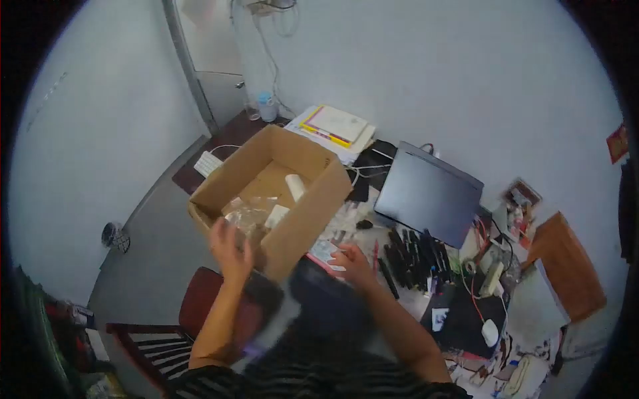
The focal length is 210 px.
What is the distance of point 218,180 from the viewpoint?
58.3 centimetres

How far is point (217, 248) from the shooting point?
0.368 m

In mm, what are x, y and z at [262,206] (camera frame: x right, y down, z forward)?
(-207, -15, 693)

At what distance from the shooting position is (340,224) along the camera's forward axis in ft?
2.147

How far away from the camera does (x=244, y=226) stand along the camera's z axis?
2.015 ft

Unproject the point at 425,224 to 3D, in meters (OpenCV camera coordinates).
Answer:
(0.346, 0.045, 0.628)

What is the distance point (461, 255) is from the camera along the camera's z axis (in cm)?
60.8

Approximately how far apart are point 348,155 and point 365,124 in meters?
0.167

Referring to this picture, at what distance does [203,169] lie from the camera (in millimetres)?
838

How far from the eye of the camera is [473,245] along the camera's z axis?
636 millimetres

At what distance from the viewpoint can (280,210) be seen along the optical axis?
640mm

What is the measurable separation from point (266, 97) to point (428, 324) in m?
1.142

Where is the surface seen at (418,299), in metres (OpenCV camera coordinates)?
(0.307, 0.282, 0.560)

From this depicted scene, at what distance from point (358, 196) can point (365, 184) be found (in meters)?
0.065

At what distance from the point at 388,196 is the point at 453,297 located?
0.428 m

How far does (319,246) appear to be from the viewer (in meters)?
0.647

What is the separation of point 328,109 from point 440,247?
0.706 meters

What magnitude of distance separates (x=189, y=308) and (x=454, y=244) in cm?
116.5
